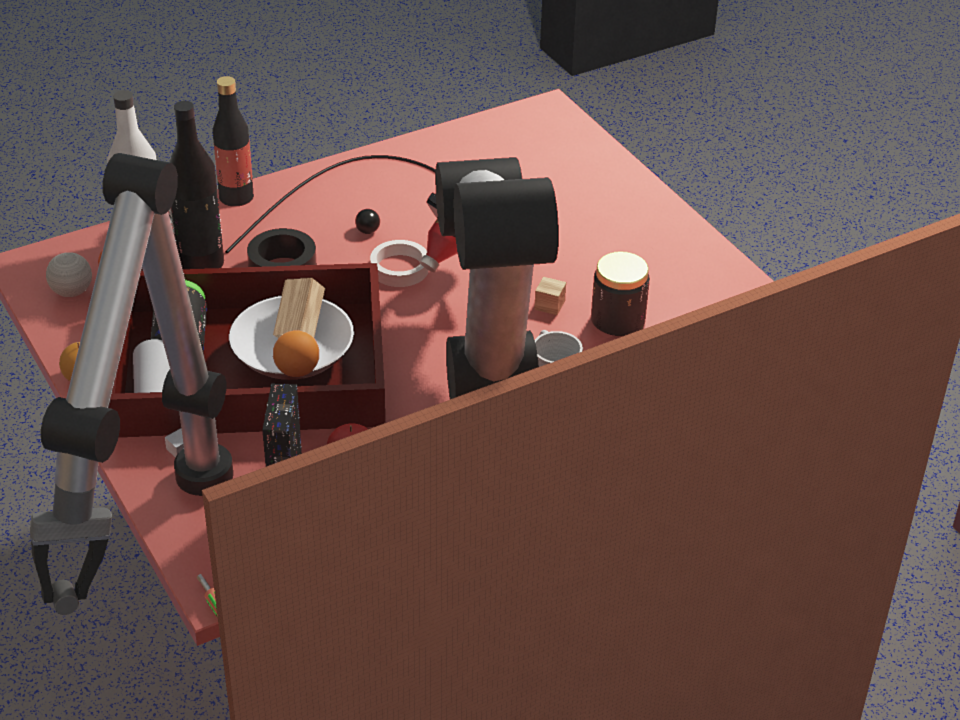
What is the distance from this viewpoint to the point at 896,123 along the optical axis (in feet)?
15.72

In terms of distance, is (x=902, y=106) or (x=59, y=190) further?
(x=902, y=106)

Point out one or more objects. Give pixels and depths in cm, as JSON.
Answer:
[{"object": "ball", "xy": [68, 274], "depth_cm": 270.5}]

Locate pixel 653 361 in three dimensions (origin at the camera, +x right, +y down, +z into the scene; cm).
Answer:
(21.6, 0.2, 213.4)

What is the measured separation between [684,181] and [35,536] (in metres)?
2.86

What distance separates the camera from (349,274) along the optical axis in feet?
8.89

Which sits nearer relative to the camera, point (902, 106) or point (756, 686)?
point (756, 686)

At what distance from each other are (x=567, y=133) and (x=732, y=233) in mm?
1339

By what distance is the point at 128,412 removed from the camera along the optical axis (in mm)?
2478

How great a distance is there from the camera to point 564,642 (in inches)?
94.69

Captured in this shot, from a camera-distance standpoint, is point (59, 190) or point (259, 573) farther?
point (59, 190)

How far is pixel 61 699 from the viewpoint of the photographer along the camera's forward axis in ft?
10.59

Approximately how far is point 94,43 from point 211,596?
3153 millimetres

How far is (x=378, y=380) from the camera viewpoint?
2500 mm

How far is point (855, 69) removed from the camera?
5.01 m

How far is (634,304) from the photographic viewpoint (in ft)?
8.73

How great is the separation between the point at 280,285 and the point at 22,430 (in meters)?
1.31

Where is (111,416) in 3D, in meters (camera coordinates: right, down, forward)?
(-0.419, 0.064, 1.952)
